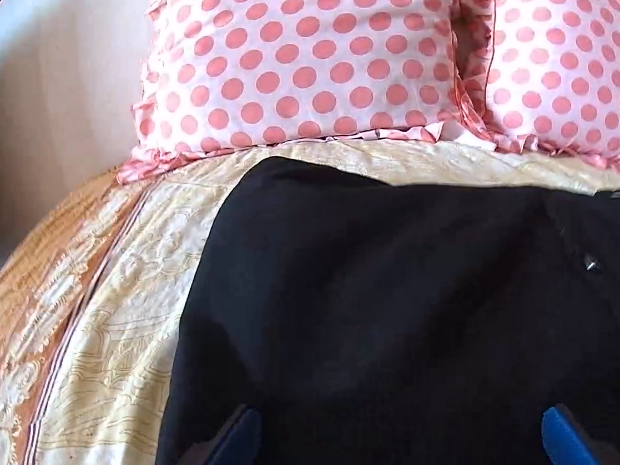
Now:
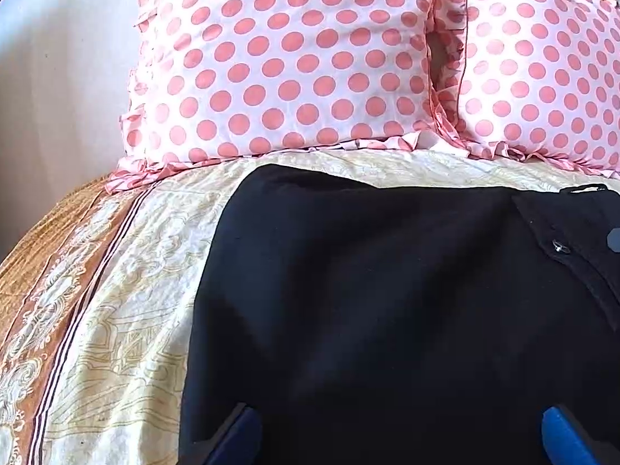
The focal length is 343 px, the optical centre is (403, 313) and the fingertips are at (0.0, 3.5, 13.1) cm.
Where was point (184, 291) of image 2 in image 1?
[178, 297]
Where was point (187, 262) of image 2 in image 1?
[185, 264]
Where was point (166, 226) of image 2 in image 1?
[169, 223]
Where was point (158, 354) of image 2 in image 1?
[145, 370]
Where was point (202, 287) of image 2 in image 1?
[191, 295]
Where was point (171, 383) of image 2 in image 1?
[156, 402]
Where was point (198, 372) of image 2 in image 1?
[182, 392]
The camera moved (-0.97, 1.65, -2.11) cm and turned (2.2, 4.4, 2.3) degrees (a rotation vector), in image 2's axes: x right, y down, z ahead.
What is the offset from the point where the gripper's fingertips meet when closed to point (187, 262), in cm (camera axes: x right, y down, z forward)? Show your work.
Same point in image 1: (185, 264)
Lens distortion: large, but it has little effect on this depth
Corrected for the turn = (185, 264) rotated by (-2.2, -4.4, -2.3) degrees = (145, 285)
Shift in x = 145 - 187 = -42 px
Pixels from centre = 145 - 403 = -258 px
Depth = (focal length * move right - pixels from centre * move ahead) / shift = (343 * (-0.97) - (-258) * (-2.11)) / (-42) = (-332.71 - 544.38) / (-42) = -877.09 / (-42) = 20.9 cm
Right of the camera ≈ -15.5 cm
Down from the camera ≈ -3.7 cm
Offset = (right, down, depth) - fingertips = (-15.5, -3.7, 20.9) - (0.0, 3.5, 13.1) = (-15.5, -7.2, 7.8) cm
Would the fingertips close on that exact spot? no
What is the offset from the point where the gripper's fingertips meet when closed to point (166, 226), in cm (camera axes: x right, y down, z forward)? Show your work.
Same point in image 1: (169, 223)
Lens distortion: large, but it has little effect on this depth
Corrected for the turn = (169, 223) rotated by (-2.2, -4.4, -2.3) degrees = (127, 243)
Shift in x = 127 - 166 = -39 px
Pixels from centre = 127 - 403 = -276 px
Depth = (focal length * move right - pixels from centre * move ahead) / shift = (343 * (-0.97) - (-276) * (-2.11)) / (-39) = (-332.71 - 582.36) / (-39) = -915.07 / (-39) = 23.5 cm
Right of the camera ≈ -20.4 cm
Down from the camera ≈ -7.5 cm
Offset = (right, down, depth) - fingertips = (-20.4, -7.5, 23.5) - (0.0, 3.5, 13.1) = (-20.4, -11.0, 10.4) cm
Would the fingertips close on that exact spot? no
